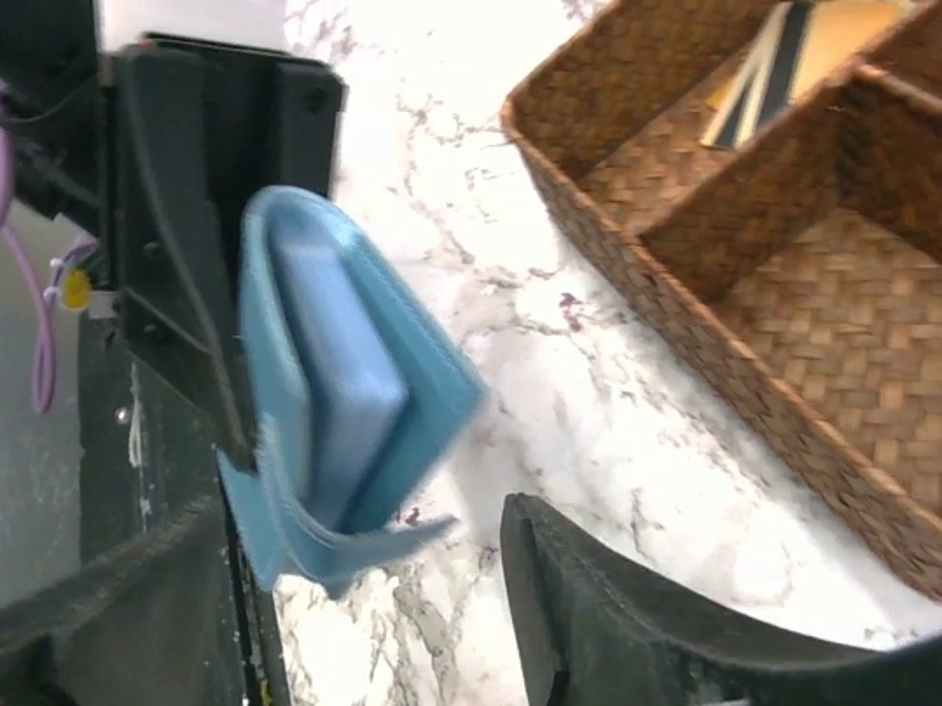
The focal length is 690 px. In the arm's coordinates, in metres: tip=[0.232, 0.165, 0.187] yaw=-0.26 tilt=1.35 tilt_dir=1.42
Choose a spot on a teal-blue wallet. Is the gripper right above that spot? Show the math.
Teal-blue wallet: pixel (282, 537)
Going straight down, the gripper lands at: (585, 629)
Error right in the image: about -0.039 m
Error up in the image: about 0.006 m
Image right, in the arm's axes = (cos(yaw), sin(yaw)) = (cos(-0.26), sin(-0.26)) = (0.966, -0.257)
Image up, in the arm's axes = (-sin(yaw), cos(yaw)) = (0.257, 0.966)
Move = error right * image right + error up * image up = -0.039 * (0.966, -0.257) + 0.006 * (0.257, 0.966) = (-0.036, 0.016) m
Target = tip + move = (0.232, 0.165) + (-0.036, 0.016) = (0.196, 0.181) m
Distance to move = sqrt((-0.036)^2 + 0.016^2) = 0.039 m
Lined up (within 0.02 m)? 0.039 >= 0.02, so no
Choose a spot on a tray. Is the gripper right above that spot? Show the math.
Tray: pixel (783, 257)
Going straight down, the gripper lands at: (585, 629)
Error right in the image: about 0.111 m
Error up in the image: about 0.147 m
Image right, in the arm's axes = (cos(yaw), sin(yaw)) = (cos(-0.26), sin(-0.26)) = (0.966, -0.257)
Image up, in the arm's axes = (-sin(yaw), cos(yaw)) = (0.257, 0.966)
Move = error right * image right + error up * image up = 0.111 * (0.966, -0.257) + 0.147 * (0.257, 0.966) = (0.145, 0.113) m
Target = tip + move = (0.232, 0.165) + (0.145, 0.113) = (0.377, 0.278) m
Distance to move = sqrt(0.145^2 + 0.113^2) = 0.184 m
Lined up (within 0.02 m)? 0.184 >= 0.02, so no
